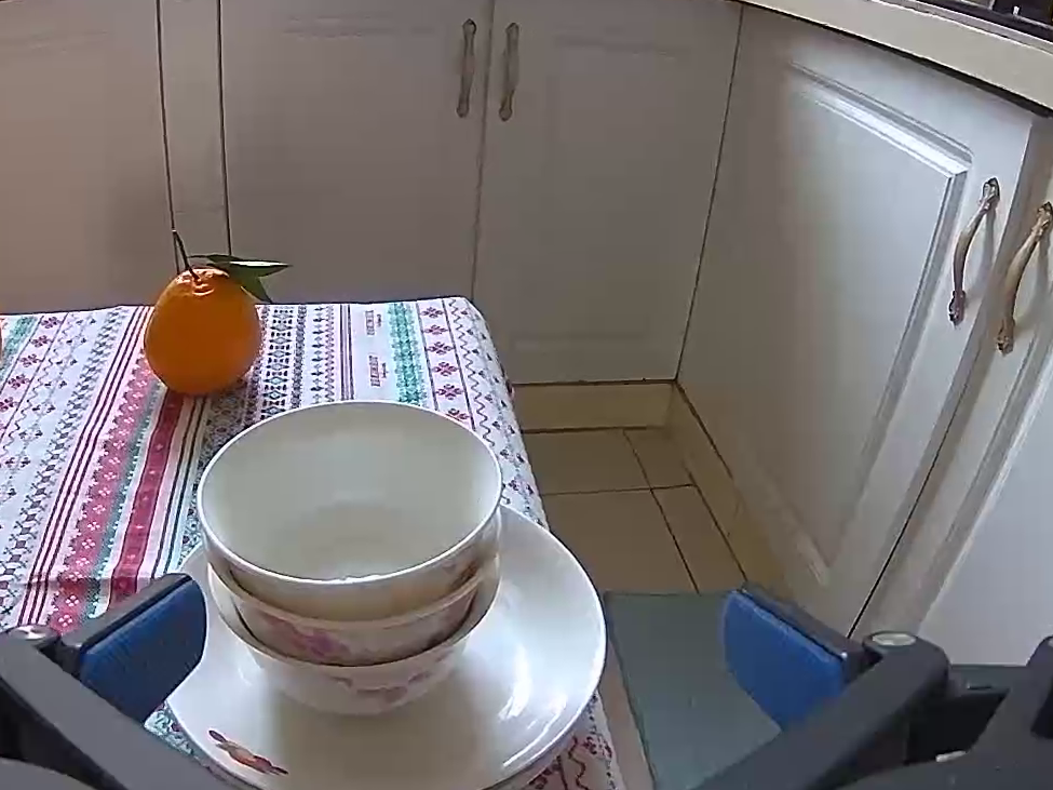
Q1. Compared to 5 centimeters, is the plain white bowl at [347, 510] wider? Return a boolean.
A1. true

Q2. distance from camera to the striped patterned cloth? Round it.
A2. approx. 43 centimeters

